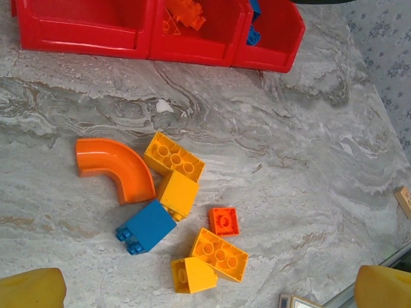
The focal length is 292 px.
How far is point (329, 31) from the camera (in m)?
0.64
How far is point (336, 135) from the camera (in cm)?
52.4
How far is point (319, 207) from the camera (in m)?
0.44
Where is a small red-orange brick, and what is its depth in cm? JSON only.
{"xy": [224, 221], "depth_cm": 32.8}
